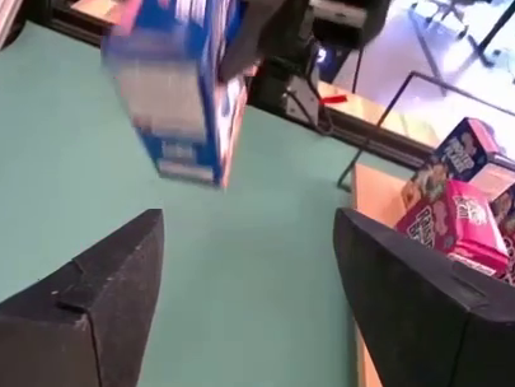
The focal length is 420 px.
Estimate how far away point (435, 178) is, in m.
0.46
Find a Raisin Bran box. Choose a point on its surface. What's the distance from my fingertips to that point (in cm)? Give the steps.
Where the fingertips would meet: pixel (261, 229), depth ≈ 10.9 cm
Raisin Bran box: pixel (446, 222), depth ≈ 30.9 cm
Forward = object depth - fingertip depth = 30.9 - 10.9 = 20.0 cm
Right of the fingertips ≈ 15.9 cm
Down from the fingertips ≈ 2.9 cm
Straight-line distance = √(forward² + right² + down²) = √(20.0² + 15.9² + 2.9²) = 25.7 cm
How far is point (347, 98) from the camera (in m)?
0.73
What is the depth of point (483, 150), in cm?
39.6
